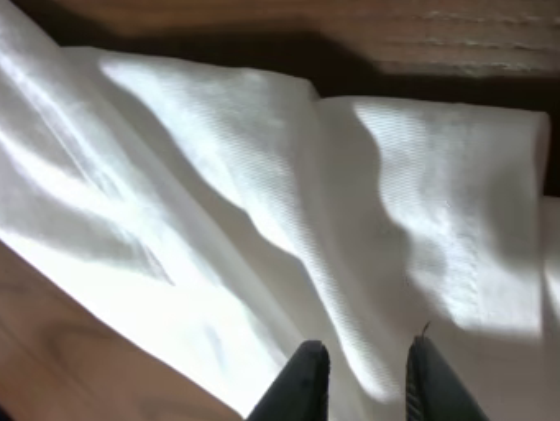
* **distance from camera to the white cloth located at x=260, y=188 (m):** 0.139
* **deeper object, the spot at pixel x=204, y=262 vs the spot at pixel x=173, y=385:** spot at pixel x=173, y=385
* **the spot at pixel x=130, y=25 distance from lens (m):** 0.177
* **the spot at pixel x=276, y=196 depth (m):** 0.136
* **distance between the spot at pixel x=265, y=249 and the spot at pixel x=276, y=196 (m):** 0.019
